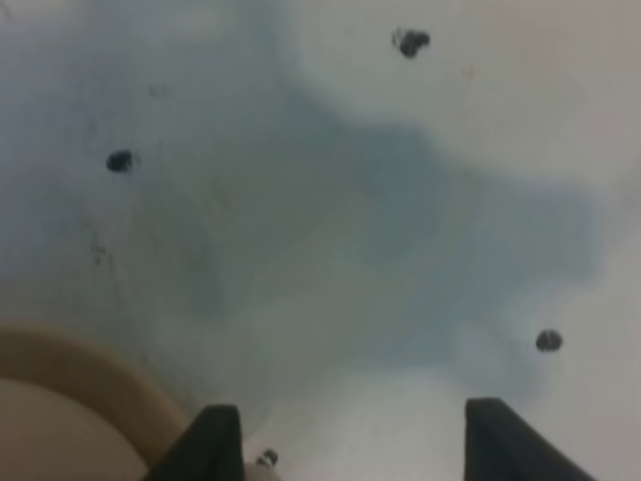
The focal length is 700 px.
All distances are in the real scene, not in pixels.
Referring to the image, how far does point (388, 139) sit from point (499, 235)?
0.038 m

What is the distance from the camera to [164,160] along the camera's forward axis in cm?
18.2

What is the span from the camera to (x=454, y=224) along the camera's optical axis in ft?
0.603

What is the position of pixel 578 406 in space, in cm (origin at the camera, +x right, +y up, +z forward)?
(6.7, -4.3, 18.4)

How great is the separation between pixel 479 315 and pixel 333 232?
4.4cm

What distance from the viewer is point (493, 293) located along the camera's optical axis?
184 millimetres

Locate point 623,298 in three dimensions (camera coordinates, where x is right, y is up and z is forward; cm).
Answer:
(7.9, -1.5, 18.4)

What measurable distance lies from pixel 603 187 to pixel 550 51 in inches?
1.52

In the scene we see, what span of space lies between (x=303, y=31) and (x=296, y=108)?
0.77 inches

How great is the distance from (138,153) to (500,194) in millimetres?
95

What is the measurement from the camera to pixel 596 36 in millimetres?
187

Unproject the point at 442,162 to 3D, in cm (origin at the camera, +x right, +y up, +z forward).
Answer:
(3.2, 2.0, 18.4)

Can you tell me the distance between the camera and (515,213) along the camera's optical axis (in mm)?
184

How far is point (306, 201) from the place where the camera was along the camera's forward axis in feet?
0.600

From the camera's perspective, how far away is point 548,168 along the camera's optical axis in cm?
18.4

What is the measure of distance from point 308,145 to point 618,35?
87 mm

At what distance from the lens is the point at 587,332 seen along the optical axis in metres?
0.184

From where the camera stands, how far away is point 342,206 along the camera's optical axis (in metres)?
0.183
